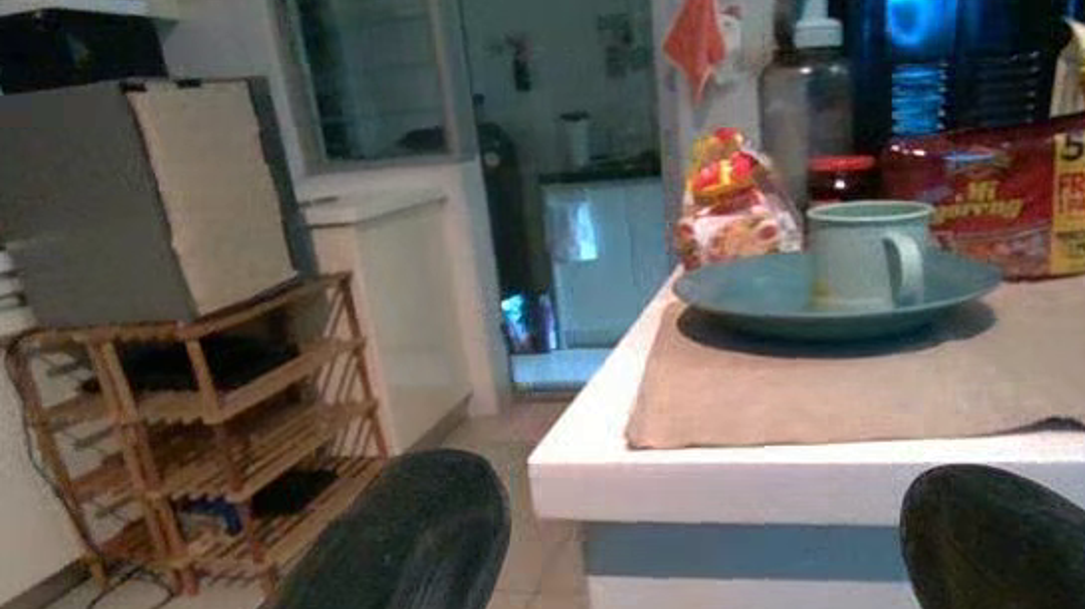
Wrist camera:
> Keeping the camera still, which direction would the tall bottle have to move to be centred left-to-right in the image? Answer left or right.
Left.
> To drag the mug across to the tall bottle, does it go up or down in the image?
Up.
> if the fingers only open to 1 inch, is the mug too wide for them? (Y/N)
Y.
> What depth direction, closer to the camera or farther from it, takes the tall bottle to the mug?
Closer.
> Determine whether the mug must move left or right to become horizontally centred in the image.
Left.
